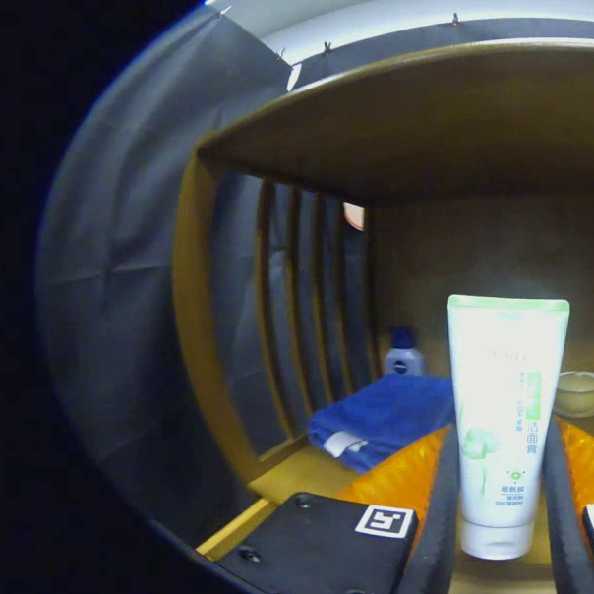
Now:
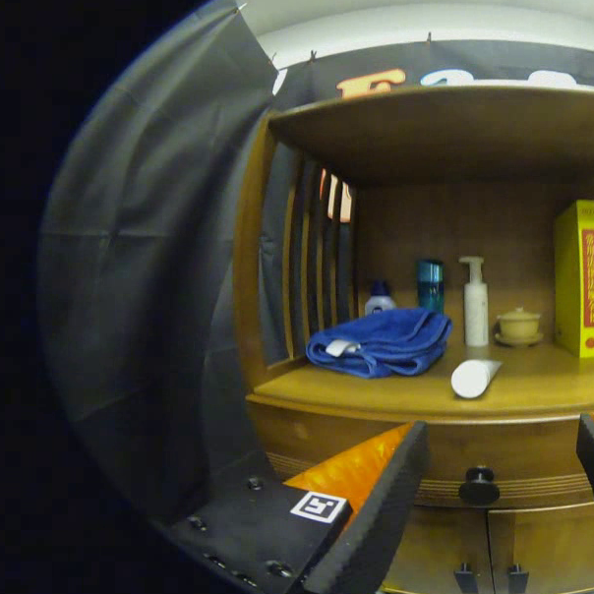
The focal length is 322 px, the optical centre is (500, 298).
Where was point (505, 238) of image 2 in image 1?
[567, 274]
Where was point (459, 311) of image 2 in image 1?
hidden
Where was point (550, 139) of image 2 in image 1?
out of view
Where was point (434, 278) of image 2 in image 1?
hidden
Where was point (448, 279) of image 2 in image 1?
hidden
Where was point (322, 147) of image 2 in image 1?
[295, 164]
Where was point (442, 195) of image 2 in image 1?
[479, 213]
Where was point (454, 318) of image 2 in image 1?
hidden
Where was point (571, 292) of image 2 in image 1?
out of view
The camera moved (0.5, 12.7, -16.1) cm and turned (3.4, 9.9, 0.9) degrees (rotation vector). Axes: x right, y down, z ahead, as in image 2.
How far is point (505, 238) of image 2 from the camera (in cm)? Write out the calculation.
Same point in image 1: (567, 274)
Lens distortion: too large to triangulate
Depth ≈ 64.6 cm
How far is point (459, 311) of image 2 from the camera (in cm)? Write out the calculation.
Same point in image 1: hidden, so can't triangulate
Depth ≈ 65.2 cm
